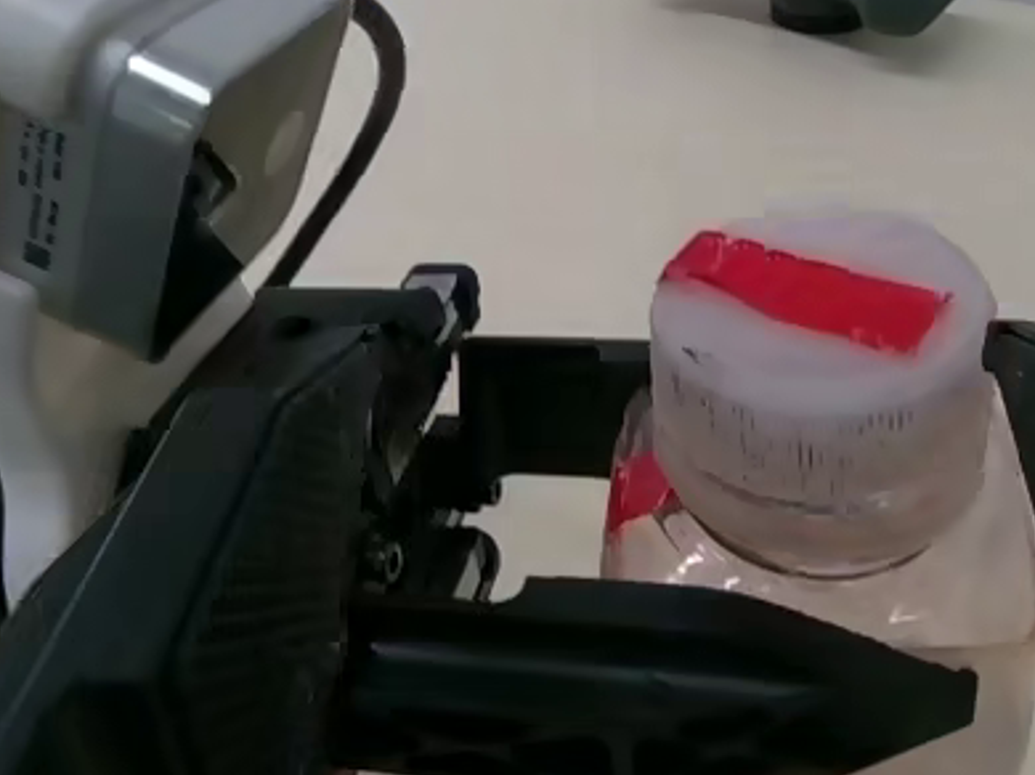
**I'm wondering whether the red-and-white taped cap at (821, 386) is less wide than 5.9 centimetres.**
Yep

